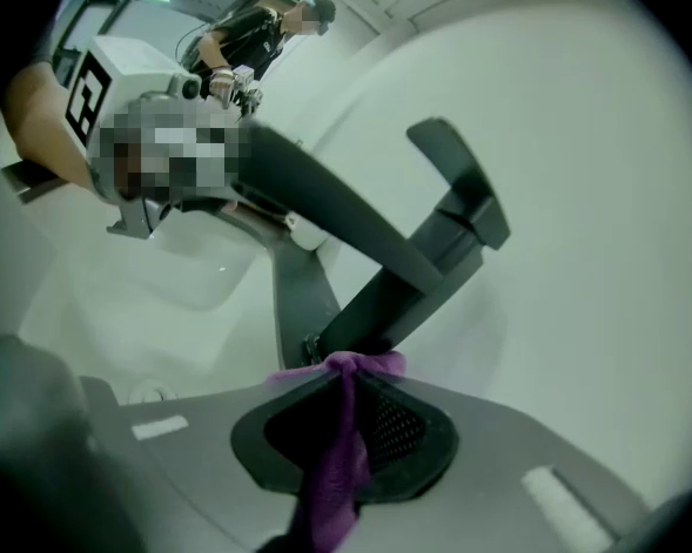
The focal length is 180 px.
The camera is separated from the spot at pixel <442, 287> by 4.0 inches.
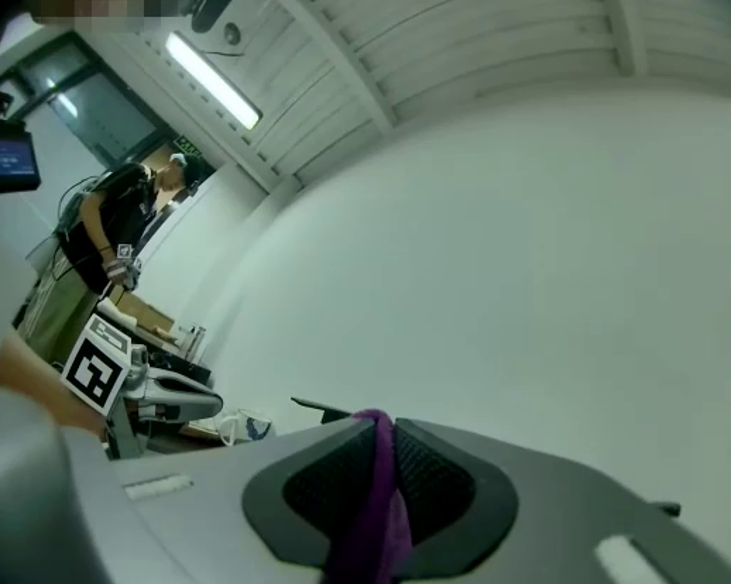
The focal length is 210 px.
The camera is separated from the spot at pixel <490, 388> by 8.2 inches.
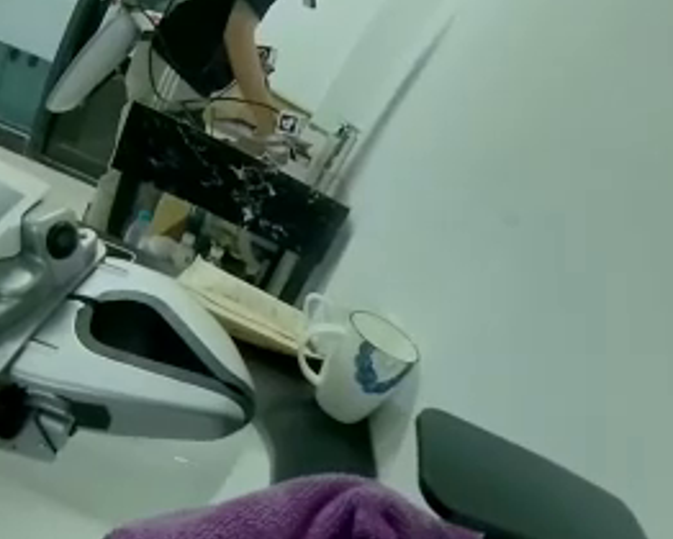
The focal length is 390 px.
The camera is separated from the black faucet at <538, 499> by 3.3 inches.
